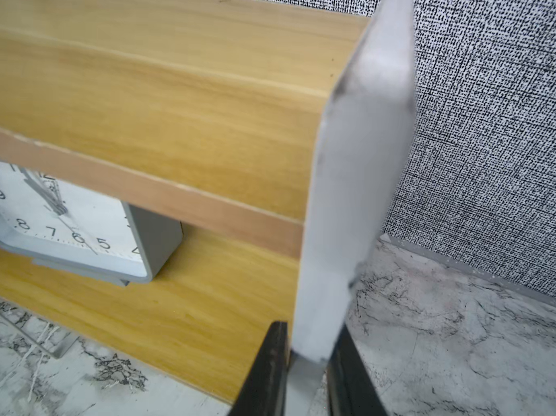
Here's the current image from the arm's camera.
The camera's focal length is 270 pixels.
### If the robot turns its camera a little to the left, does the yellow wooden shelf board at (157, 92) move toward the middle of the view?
Yes.

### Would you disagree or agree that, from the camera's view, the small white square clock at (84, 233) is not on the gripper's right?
Agree.

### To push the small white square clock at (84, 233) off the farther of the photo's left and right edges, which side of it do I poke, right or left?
Left.

